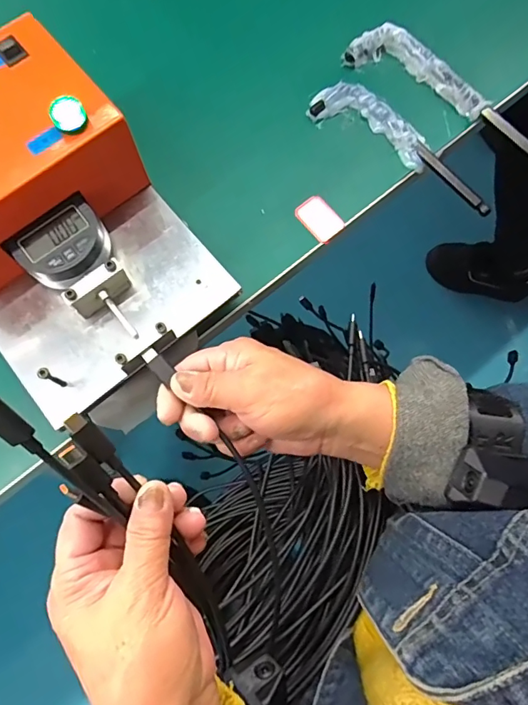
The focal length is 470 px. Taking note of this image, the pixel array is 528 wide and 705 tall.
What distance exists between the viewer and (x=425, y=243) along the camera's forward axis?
1.122m

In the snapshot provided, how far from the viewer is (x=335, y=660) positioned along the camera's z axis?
27.5 centimetres

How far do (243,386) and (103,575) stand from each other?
0.115 metres

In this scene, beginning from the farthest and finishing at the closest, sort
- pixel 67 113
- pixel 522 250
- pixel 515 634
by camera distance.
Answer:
1. pixel 522 250
2. pixel 67 113
3. pixel 515 634

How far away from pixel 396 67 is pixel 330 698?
44.9 centimetres

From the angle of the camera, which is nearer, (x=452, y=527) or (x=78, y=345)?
(x=452, y=527)

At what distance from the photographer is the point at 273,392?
26.6 cm

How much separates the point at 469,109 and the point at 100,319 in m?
0.328

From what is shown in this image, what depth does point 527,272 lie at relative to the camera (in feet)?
3.428

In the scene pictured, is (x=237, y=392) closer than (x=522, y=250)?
Yes

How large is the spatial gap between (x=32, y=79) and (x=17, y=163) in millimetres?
58

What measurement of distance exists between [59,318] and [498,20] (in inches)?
40.61

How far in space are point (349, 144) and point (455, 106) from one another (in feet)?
0.300

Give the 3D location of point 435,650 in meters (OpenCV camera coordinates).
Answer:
(0.069, 0.119, 0.190)

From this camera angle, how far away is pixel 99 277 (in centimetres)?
29.6

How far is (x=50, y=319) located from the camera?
31.6 centimetres

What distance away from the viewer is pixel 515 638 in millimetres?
176

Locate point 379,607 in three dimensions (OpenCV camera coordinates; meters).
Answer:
(0.059, 0.131, 0.244)

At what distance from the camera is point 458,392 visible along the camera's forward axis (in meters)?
0.280

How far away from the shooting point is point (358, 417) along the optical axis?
0.918ft

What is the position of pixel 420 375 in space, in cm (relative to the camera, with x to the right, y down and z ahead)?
(9.7, 1.4, 29.3)

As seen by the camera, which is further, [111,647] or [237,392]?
[237,392]

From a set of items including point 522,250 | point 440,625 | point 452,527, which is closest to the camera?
point 440,625
